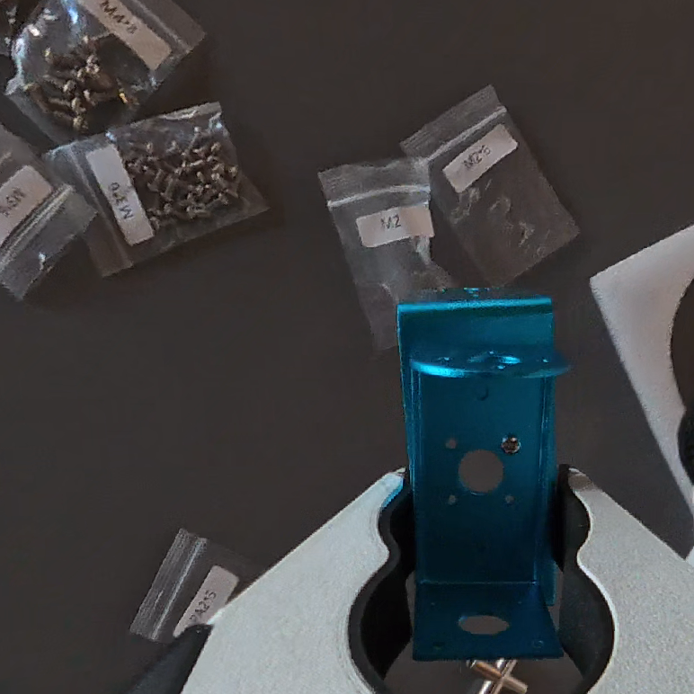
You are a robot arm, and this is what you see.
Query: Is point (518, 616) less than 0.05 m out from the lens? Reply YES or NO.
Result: NO
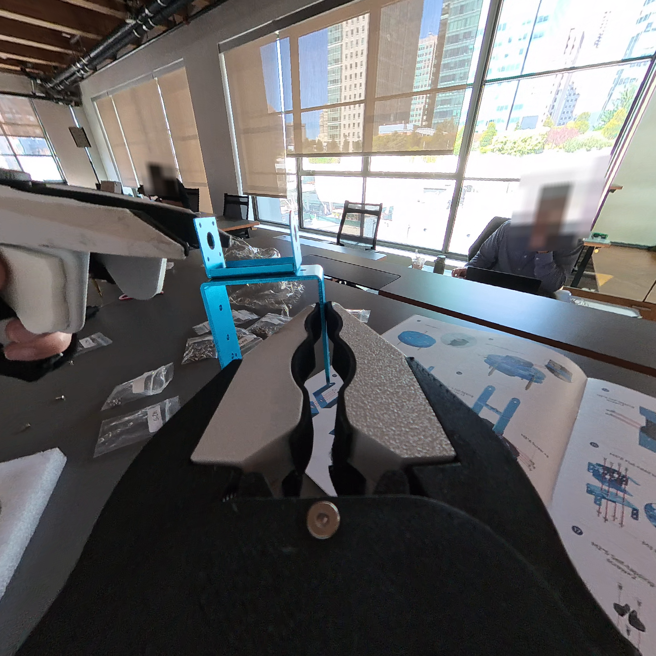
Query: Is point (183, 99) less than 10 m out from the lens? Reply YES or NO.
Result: YES
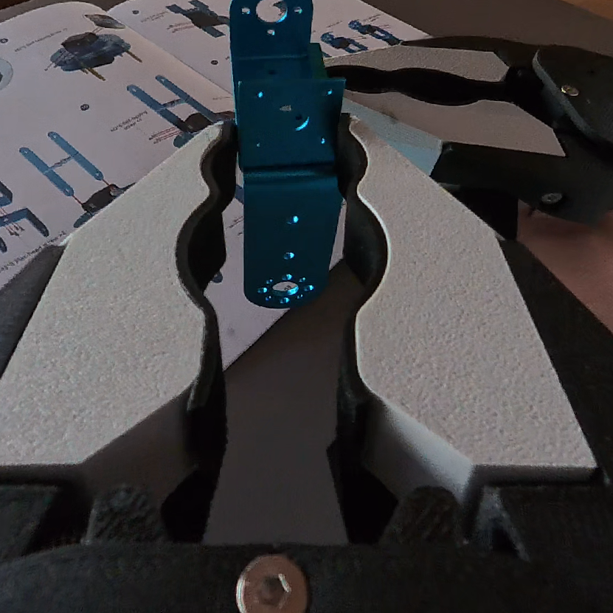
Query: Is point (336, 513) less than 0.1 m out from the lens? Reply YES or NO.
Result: NO
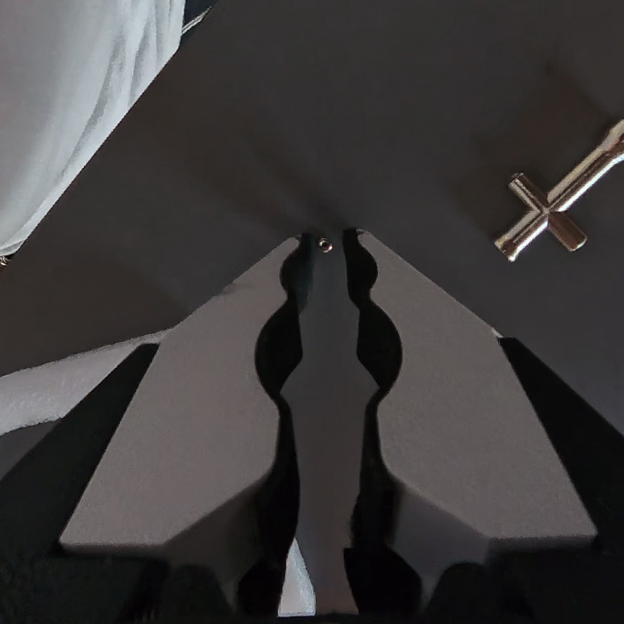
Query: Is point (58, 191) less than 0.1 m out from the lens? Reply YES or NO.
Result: NO
